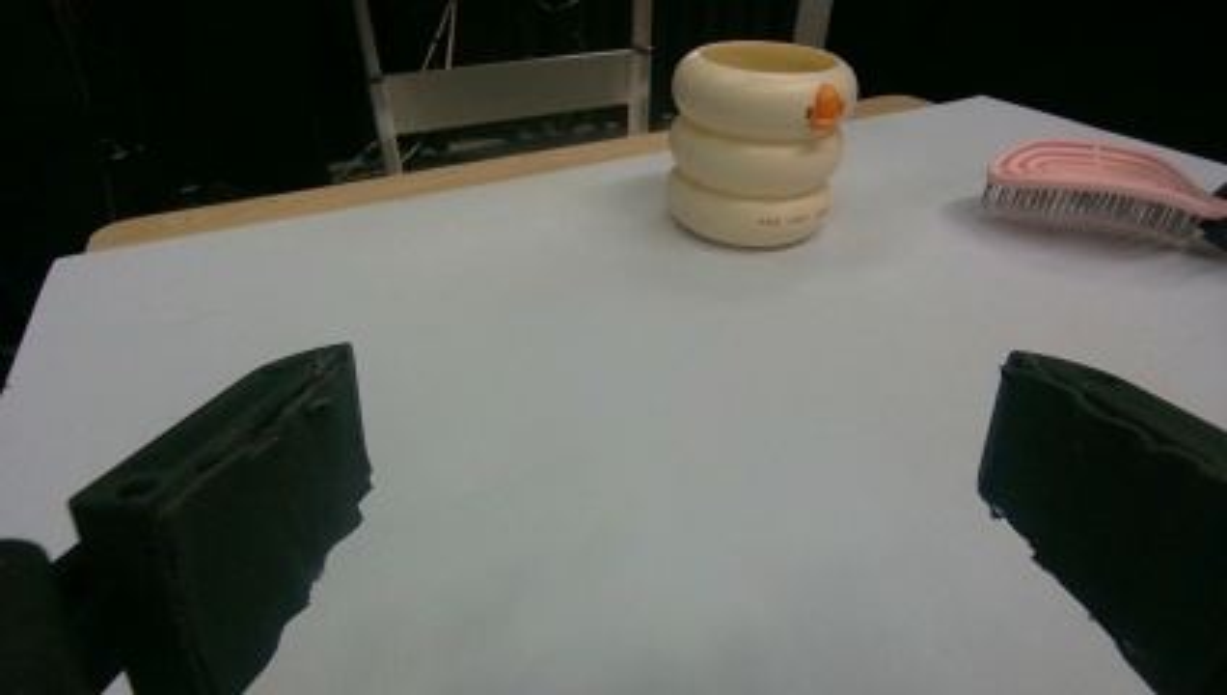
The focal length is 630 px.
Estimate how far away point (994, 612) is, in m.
0.192
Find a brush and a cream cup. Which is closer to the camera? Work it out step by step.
Brush: at (1101, 189), depth ≈ 37.3 cm
Cream cup: at (759, 140), depth ≈ 33.5 cm
Depths: 33.5 < 37.3
Closer: cream cup
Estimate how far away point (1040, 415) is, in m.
0.077
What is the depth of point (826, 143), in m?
0.345
